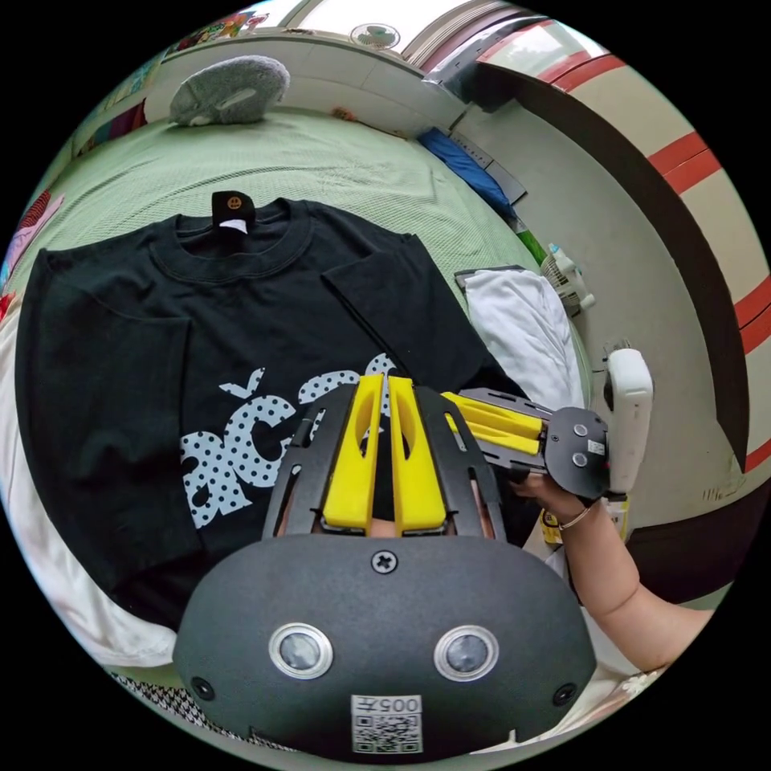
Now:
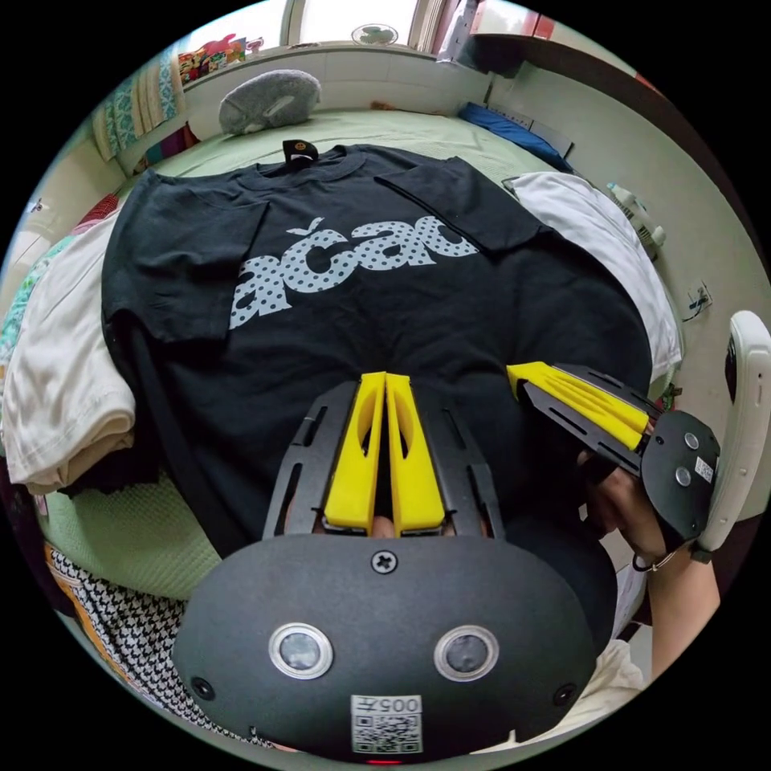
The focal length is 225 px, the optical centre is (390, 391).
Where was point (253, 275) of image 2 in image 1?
[197, 461]
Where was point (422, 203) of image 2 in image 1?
[372, 333]
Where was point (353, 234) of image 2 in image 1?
[300, 397]
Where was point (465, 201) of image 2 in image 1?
[418, 326]
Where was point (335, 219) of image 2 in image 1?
[276, 370]
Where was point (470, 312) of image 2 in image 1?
hidden
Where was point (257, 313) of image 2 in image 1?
[219, 512]
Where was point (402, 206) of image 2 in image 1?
[352, 339]
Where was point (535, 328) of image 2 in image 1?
hidden
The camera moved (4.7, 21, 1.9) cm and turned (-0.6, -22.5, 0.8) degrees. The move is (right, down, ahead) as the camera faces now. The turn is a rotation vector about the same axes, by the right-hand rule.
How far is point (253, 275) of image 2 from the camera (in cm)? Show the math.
Same point in image 1: (197, 461)
Lens distortion: too large to triangulate
Depth ~ 21.8 cm
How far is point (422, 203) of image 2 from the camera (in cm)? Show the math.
Same point in image 1: (372, 333)
Lens distortion: too large to triangulate
Depth ~ 28.2 cm
